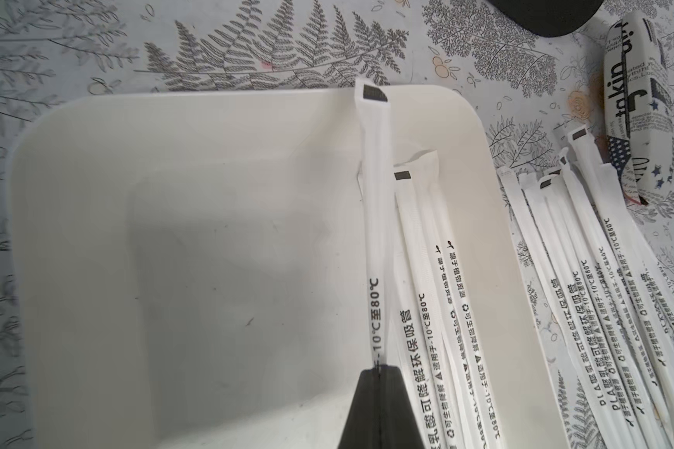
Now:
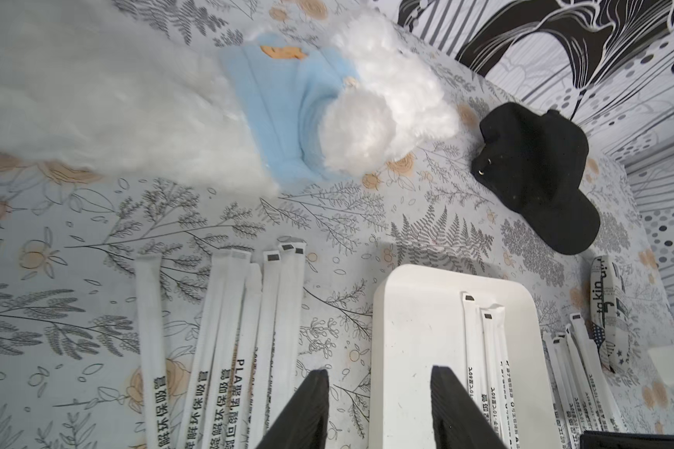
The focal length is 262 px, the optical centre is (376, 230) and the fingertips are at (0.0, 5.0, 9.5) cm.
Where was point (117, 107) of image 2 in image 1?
out of view
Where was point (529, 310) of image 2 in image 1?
[474, 135]
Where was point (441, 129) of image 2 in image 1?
out of view
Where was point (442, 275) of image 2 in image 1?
[251, 104]
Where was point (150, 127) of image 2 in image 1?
out of view
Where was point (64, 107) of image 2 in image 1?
out of view
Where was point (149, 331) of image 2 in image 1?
out of view
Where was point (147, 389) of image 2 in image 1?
out of view
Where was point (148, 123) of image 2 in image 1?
out of view
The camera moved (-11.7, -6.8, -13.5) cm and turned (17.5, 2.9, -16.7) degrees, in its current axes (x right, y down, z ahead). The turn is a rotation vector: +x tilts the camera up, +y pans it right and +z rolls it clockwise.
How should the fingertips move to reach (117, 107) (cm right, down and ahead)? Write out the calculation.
Match in image 1: out of view, so can't triangulate
Depth: about 11.0 cm
Right of the camera: about -10.9 cm
Down from the camera: about -4.9 cm
From the fingertips = (right, down, depth) - fingertips = (-10.9, -4.9, 11.0) - (0.0, 5.0, 9.5) = (-10.9, -9.9, 1.5) cm
If I closed now, would that point be between the fingertips? no
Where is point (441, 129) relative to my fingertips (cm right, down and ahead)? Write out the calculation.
Match in image 1: out of view, so can't triangulate
Depth: about 22.4 cm
Right of the camera: about 5.5 cm
Down from the camera: about -8.1 cm
From the fingertips = (right, down, depth) - fingertips = (5.5, -8.1, 22.4) - (0.0, 5.0, 9.5) = (5.5, -13.1, 12.9) cm
If I closed now, would that point be between the fingertips? no
